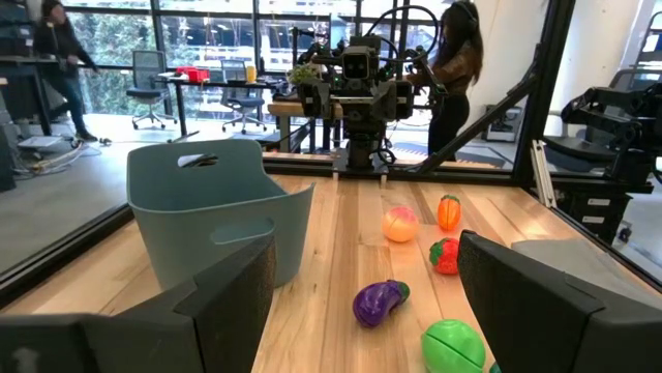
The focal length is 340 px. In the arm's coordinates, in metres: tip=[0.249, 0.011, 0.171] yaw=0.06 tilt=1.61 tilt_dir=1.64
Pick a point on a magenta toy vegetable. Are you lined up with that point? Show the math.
Magenta toy vegetable: at (383, 295)
Where the gripper would land, going straight down: below the image
Offset right in the image: about 0.044 m
Offset up in the image: about 0.190 m
Image right, in the arm's axes = (cos(yaw), sin(yaw)) = (cos(0.06), sin(0.06)) = (0.998, 0.060)
Image up, in the arm's axes = (-sin(yaw), cos(yaw)) = (-0.060, 0.998)
Move = offset right * image right + offset up * image up = 0.044 * (0.998, 0.060) + 0.190 * (-0.060, 0.998) = (0.033, 0.192) m
Goal = tip + move = (0.249, 0.011) + (0.033, 0.192) = (0.282, 0.203) m
Distance to move = sqrt(0.033^2 + 0.192^2) = 0.195 m
Lined up (within 0.02 m)? 0.195 >= 0.02, so no
